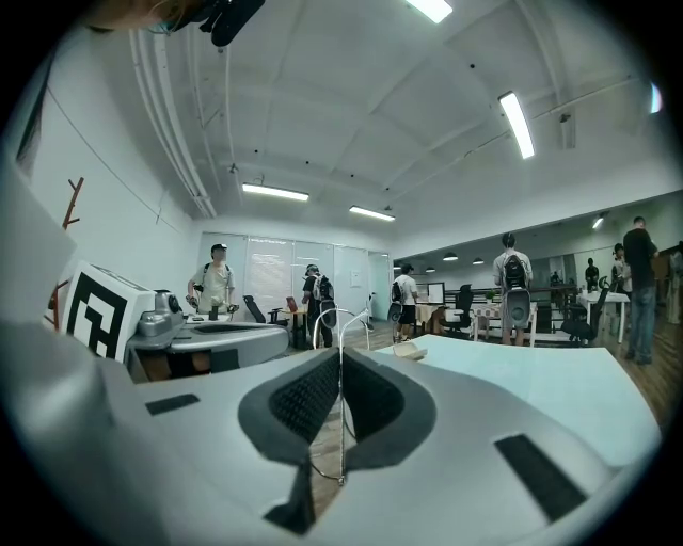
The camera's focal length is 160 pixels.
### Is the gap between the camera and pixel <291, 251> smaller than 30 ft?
yes

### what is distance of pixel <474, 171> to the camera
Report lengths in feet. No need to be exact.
9 ft

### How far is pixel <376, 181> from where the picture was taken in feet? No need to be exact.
12 ft

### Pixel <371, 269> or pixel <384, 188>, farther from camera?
pixel <371, 269>

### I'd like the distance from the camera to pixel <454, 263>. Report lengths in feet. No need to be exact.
19 ft

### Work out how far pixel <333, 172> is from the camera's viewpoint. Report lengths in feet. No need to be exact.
11 ft

